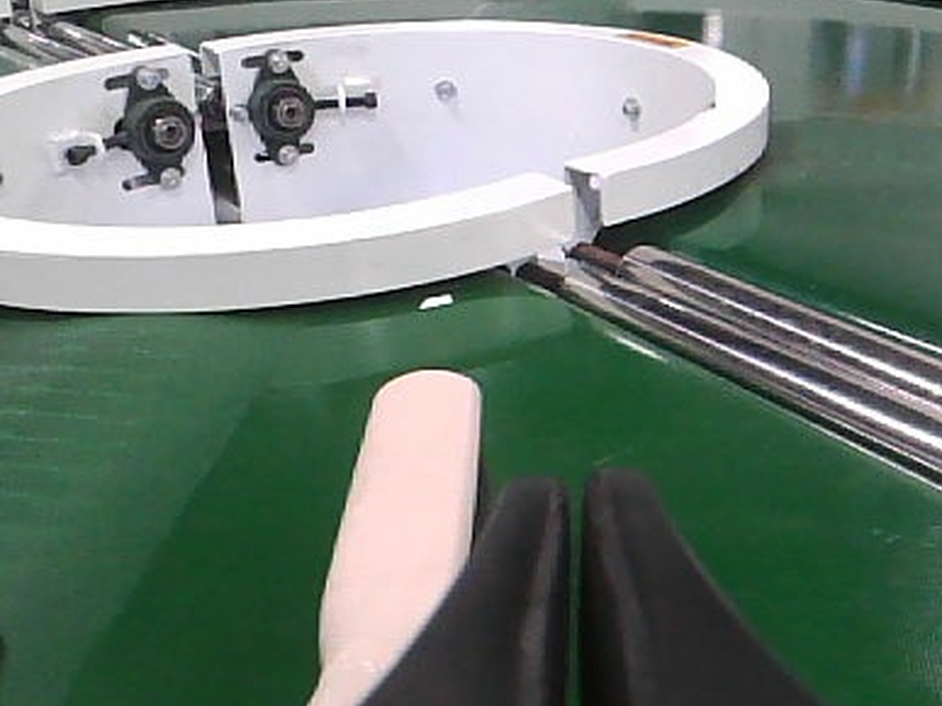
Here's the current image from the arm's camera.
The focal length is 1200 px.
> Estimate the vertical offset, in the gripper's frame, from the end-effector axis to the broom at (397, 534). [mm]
The up/down offset of the broom at (397, 534) from the tool axis, in the tool frame, is 119 mm down.
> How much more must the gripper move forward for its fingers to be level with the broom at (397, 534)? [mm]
To be level with the broom at (397, 534), the gripper must still advance 183 mm.
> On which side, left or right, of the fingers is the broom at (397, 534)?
The broom at (397, 534) is positioned to the gripper's left.
